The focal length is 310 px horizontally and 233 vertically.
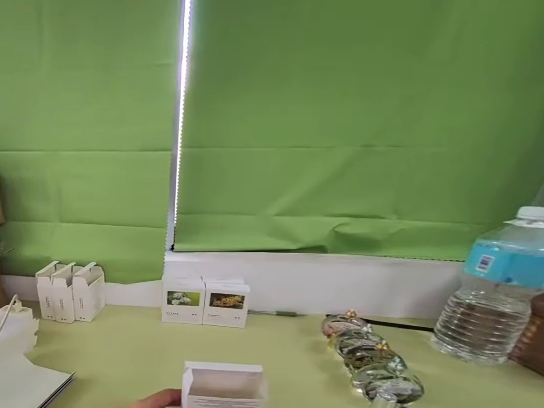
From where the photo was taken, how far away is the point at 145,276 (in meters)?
0.575

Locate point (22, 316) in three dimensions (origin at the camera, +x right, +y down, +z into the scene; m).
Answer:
(-0.367, 0.228, 0.367)

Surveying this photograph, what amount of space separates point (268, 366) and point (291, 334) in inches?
4.19

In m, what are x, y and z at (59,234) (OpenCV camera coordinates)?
(-0.413, 0.072, 0.538)

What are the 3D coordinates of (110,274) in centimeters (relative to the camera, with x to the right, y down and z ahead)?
(-30.4, 18.3, 55.6)

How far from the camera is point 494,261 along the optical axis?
596 millimetres

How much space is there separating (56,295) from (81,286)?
0.053m

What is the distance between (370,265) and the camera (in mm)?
733

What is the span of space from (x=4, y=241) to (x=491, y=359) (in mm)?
923

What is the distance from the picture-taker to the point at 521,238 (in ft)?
2.004

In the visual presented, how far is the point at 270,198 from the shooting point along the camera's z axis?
0.737m

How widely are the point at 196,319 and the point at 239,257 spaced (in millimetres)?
183

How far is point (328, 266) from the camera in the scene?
707 millimetres

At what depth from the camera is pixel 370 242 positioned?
0.810m

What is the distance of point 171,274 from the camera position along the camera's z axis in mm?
584

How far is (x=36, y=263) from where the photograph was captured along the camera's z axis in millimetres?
514
